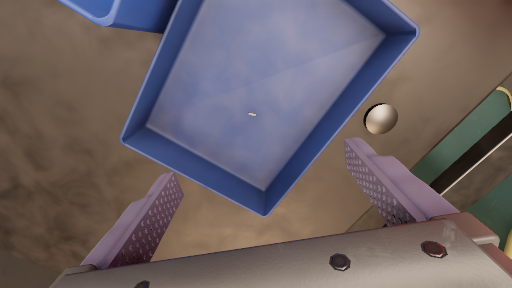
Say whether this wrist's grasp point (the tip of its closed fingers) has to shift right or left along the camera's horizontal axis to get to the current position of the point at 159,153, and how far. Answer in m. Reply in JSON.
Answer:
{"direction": "left", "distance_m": 0.118}

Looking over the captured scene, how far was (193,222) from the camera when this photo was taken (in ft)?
1.232

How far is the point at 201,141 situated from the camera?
31.4 centimetres

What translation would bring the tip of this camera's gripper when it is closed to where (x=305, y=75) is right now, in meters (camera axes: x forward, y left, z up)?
(0.126, -0.058, 0.099)

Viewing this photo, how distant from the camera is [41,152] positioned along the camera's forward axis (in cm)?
33.1

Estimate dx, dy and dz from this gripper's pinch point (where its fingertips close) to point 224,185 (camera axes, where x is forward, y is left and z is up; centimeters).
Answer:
(14.7, 4.3, -3.8)

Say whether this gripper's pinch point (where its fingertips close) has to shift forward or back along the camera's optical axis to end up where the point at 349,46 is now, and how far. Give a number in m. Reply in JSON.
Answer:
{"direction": "forward", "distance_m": 0.112}

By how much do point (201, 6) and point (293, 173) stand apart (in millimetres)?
218

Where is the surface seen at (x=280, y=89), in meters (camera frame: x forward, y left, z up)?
(0.285, -0.030, 0.068)

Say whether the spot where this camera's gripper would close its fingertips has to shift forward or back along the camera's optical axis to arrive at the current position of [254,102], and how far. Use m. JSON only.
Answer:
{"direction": "forward", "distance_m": 0.140}

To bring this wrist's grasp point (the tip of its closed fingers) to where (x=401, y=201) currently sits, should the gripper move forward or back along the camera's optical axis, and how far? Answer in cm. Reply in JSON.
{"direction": "back", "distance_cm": 6.7}

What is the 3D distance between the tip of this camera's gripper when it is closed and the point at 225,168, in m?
0.184

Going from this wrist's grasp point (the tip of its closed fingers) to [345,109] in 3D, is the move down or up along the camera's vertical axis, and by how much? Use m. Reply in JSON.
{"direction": "up", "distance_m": 0.054}

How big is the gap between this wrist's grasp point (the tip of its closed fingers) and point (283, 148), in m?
0.169

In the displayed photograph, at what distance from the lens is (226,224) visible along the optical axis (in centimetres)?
37.6

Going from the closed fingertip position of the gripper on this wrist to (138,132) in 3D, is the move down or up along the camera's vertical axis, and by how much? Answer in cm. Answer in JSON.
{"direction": "up", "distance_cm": 3.1}

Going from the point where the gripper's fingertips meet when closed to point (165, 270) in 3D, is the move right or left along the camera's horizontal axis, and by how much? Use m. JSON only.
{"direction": "left", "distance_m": 0.027}

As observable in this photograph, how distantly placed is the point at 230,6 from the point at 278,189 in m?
0.224

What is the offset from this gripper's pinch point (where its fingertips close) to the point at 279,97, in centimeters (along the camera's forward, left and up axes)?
(13.7, -2.8, 7.5)

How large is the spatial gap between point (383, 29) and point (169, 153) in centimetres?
28.6
